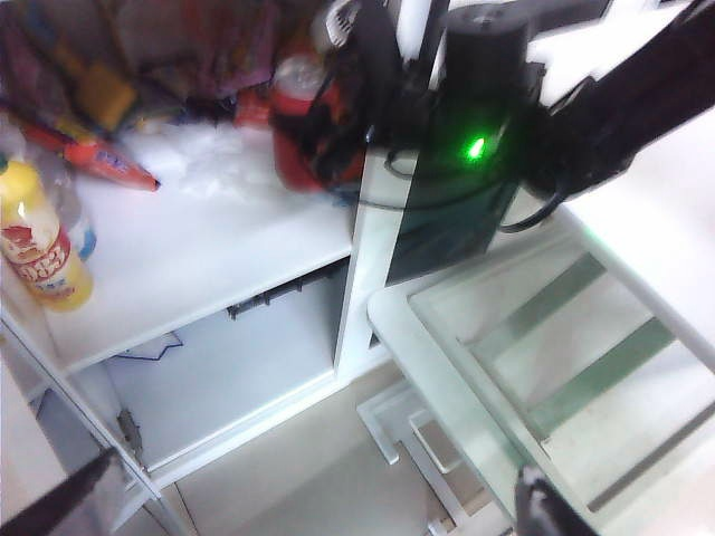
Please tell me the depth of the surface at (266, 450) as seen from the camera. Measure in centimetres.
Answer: The surface at (266, 450) sits about 103.3 cm away.
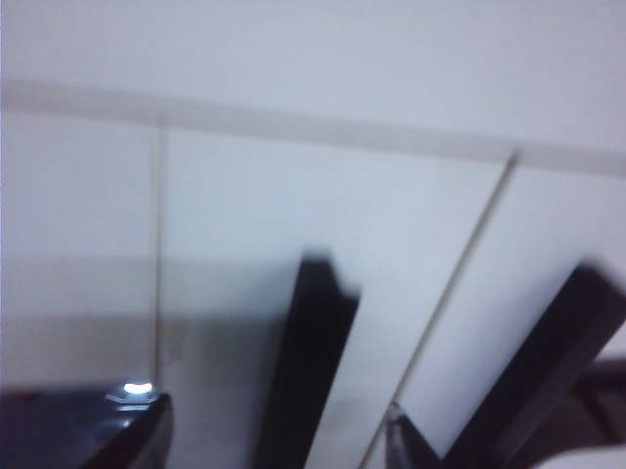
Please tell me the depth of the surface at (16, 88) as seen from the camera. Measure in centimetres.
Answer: The surface at (16, 88) sits about 7.1 cm away.
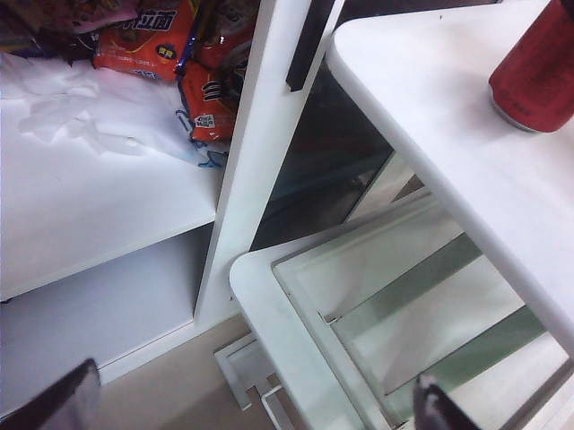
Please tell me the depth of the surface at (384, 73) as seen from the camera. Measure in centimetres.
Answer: The surface at (384, 73) sits about 30.2 cm away.
